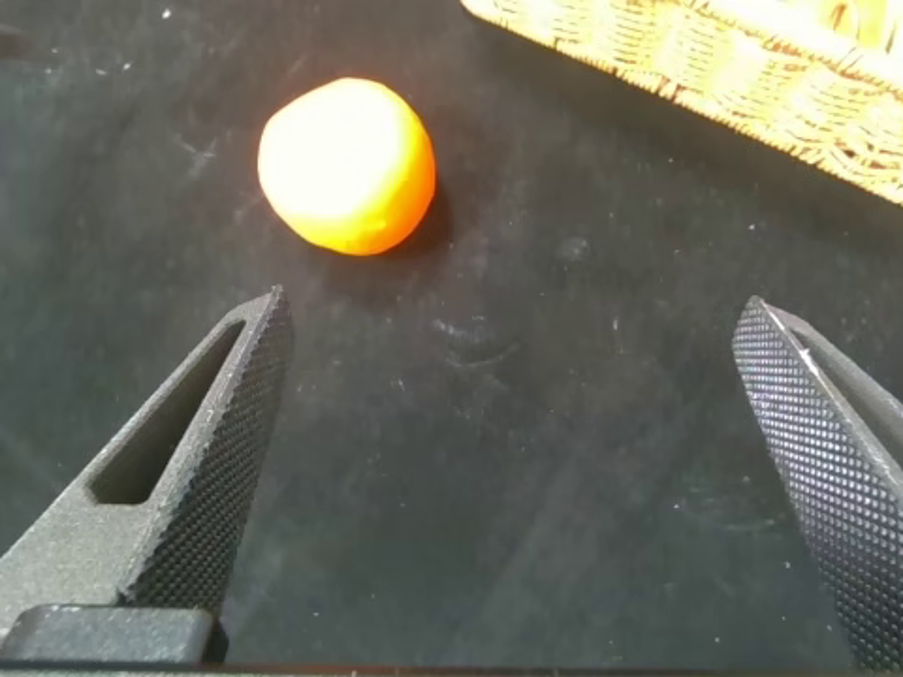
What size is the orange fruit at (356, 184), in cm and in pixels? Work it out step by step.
True size ≈ 7.2 cm
Edge pixels: (311, 93), (388, 248)
Size in pixels = √((388 − 311)² + (248 − 93)²) = 173 px
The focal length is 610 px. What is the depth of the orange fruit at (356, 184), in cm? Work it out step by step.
Distance from the camera = focal length × true size ÷ size in pixels = 610 × 7.2 ÷ 173 = 25.4 cm
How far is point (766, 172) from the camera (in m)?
0.267
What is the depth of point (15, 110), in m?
0.345
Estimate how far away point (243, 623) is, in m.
0.266
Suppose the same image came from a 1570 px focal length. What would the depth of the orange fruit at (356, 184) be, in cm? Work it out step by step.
Distance from the camera = focal length × true size ÷ size in pixels = 1570 × 7.2 ÷ 173 = 65.3 cm
